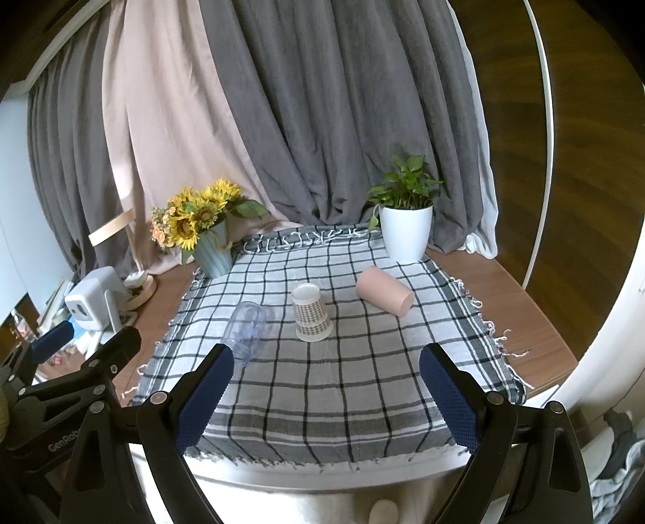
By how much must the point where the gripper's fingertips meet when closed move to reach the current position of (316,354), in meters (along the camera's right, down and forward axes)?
(-0.017, 0.101, 0.298)

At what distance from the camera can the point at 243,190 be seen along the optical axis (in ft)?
2.297

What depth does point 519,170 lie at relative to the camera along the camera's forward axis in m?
0.413

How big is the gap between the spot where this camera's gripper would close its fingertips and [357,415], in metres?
0.253

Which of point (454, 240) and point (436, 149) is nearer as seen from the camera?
point (436, 149)

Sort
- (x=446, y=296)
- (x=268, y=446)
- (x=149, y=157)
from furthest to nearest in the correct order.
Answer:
1. (x=149, y=157)
2. (x=446, y=296)
3. (x=268, y=446)

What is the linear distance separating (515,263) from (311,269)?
1.807ft

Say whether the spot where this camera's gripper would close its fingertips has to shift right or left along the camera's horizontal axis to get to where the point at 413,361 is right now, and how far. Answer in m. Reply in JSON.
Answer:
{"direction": "right", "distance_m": 0.146}

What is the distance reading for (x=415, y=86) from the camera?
46.3 centimetres

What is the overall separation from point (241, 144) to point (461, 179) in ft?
2.118

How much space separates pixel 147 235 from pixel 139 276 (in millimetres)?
186

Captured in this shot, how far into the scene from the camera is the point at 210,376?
0.278ft

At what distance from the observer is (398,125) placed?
54.0cm

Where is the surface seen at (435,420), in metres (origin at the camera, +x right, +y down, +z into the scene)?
(0.157, 0.205, 0.285)

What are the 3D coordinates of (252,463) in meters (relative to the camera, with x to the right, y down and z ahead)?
(-0.145, 0.370, 0.374)

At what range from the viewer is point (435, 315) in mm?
459

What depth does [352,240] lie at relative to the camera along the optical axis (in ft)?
2.503

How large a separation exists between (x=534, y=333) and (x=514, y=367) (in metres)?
0.115

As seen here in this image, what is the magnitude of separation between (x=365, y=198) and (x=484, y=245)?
380mm

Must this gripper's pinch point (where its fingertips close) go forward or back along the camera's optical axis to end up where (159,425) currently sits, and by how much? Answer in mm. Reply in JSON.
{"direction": "back", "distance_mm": 76}

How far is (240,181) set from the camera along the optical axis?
2.236ft

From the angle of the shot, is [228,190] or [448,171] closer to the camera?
[448,171]

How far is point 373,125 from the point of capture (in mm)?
590

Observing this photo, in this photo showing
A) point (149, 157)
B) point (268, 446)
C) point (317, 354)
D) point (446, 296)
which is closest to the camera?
point (268, 446)

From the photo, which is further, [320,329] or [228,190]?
[228,190]

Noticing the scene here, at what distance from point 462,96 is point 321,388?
70.3 centimetres

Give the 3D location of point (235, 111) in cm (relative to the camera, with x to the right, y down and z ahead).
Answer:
(-26.8, -49.4, 58.6)
